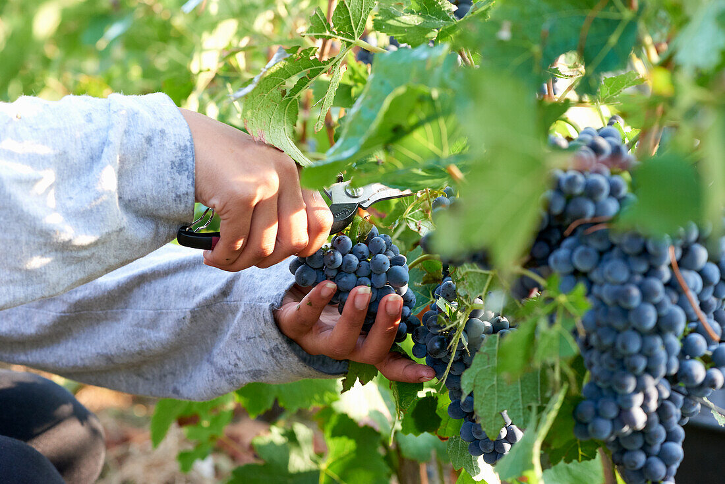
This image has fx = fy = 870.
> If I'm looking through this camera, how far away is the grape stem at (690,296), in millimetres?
515
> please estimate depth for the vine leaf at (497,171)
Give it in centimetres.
47.3
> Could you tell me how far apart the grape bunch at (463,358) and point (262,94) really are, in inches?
10.6
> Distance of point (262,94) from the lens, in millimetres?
716
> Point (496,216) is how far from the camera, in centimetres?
47.5
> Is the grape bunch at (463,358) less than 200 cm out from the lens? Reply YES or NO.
YES
